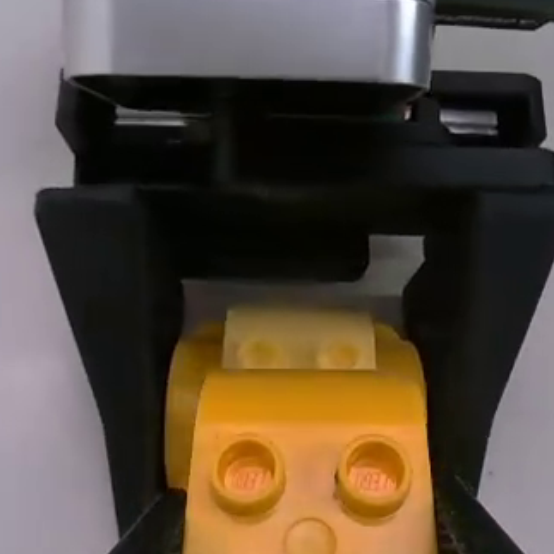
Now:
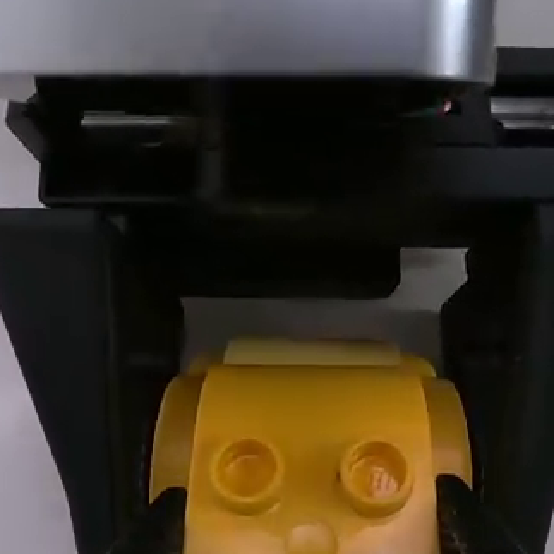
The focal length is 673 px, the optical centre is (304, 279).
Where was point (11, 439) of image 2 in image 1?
[63, 420]
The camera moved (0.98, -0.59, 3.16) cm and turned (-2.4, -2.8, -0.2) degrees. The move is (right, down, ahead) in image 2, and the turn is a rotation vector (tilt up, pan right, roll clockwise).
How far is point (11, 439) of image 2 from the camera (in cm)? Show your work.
Match in image 1: (63, 420)
Lens distortion: small
Without the rotation = (63, 420) rotated by (2.4, 2.8, 0.2) degrees = (101, 388)
Shift in x = 101 - 11 = 90 px
Pixels from centre = 101 - 304 = -203 px
Depth = (focal length * move right - pixels from centre * move ahead) / shift = (673 * 0.98 - (-203) * 3.16) / 90 = (659.54 - (-641.48)) / 90 = 1301.02 / 90 = 14.5 cm
